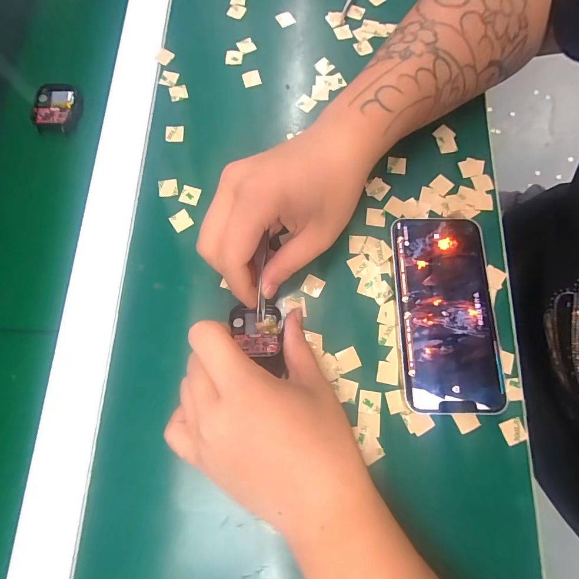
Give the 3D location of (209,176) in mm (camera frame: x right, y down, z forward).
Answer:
(-68, -96, 279)

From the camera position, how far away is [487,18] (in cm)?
22.9

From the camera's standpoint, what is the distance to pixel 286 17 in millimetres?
318

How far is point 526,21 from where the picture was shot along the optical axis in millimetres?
235

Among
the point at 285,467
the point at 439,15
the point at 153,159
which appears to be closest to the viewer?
the point at 285,467

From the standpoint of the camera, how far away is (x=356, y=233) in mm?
265

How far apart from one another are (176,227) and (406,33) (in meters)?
0.22

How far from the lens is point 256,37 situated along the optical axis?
313mm

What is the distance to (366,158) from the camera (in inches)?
8.57

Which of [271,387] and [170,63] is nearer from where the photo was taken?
[271,387]

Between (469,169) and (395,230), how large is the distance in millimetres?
92

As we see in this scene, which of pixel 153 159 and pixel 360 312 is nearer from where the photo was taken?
pixel 360 312

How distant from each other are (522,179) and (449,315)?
4.294 feet

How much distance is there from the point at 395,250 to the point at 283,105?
0.544ft

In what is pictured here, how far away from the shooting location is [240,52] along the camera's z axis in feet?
1.01

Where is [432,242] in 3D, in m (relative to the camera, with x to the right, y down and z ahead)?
(0.110, -0.036, 0.255)

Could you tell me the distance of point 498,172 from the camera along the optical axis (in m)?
1.25

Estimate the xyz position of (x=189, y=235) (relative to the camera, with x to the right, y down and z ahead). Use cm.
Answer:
(-8.0, -4.4, 26.5)

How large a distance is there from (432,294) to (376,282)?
0.04 meters

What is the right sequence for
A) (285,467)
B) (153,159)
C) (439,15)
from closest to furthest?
1. (285,467)
2. (439,15)
3. (153,159)

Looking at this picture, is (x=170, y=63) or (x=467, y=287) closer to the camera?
(x=467, y=287)

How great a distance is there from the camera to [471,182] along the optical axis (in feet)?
0.91

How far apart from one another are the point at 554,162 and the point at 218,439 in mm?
1482
